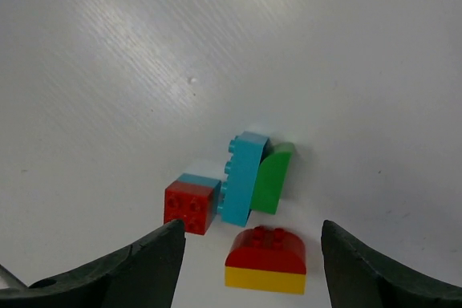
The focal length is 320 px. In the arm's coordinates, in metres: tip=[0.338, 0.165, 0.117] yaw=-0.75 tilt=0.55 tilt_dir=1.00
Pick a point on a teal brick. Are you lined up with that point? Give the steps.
Teal brick: pixel (242, 180)
Spot straight below the gripper: (268, 180)
Gap right in the image ≈ -0.018 m
Gap up in the image ≈ 0.000 m
Image right, in the arm's axes = (cos(yaw), sin(yaw)) = (cos(-0.75), sin(-0.75)) = (0.732, -0.682)
Image up, in the arm's axes = (-sin(yaw), cos(yaw)) = (0.682, 0.732)
Move = gap right · image right + gap up · image up = -0.018 · (0.732, -0.682) + 0.000 · (0.682, 0.732) = (-0.013, 0.012) m
Target = tip + move = (0.338, 0.165) + (-0.013, 0.012) = (0.325, 0.177) m
Distance to move = √((-0.013)² + 0.012²) = 0.018 m
Lined up (within 0.02 m)? 0.018 < 0.02, so yes
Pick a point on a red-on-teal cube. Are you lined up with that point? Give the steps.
Red-on-teal cube: pixel (191, 207)
Spot straight below the gripper: (268, 180)
Gap right in the image ≈ -0.054 m
Gap up in the image ≈ -0.020 m
Image right, in the arm's axes = (cos(yaw), sin(yaw)) = (cos(-0.75), sin(-0.75)) = (0.732, -0.682)
Image up, in the arm's axes = (-sin(yaw), cos(yaw)) = (0.682, 0.732)
Move = gap right · image right + gap up · image up = -0.054 · (0.732, -0.682) + (-0.020) · (0.682, 0.732) = (-0.053, 0.022) m
Target = tip + move = (0.338, 0.165) + (-0.053, 0.022) = (0.285, 0.187) m
Distance to move = √((-0.053)² + 0.022²) = 0.057 m
Lined up (within 0.02 m)? 0.057 ≥ 0.02, so no
